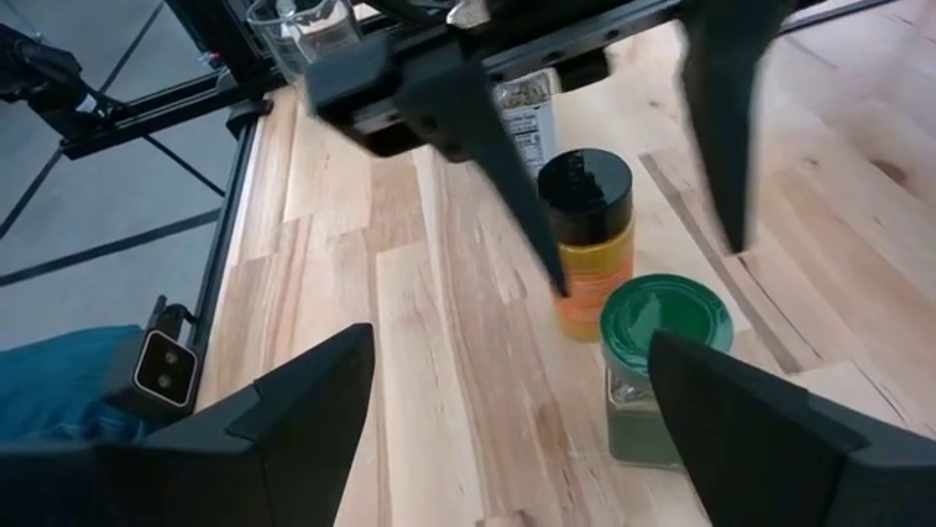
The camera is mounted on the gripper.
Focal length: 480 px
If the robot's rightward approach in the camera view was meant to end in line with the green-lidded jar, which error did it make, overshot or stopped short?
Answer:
Stopped short
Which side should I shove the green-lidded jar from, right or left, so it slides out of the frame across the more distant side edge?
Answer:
Right
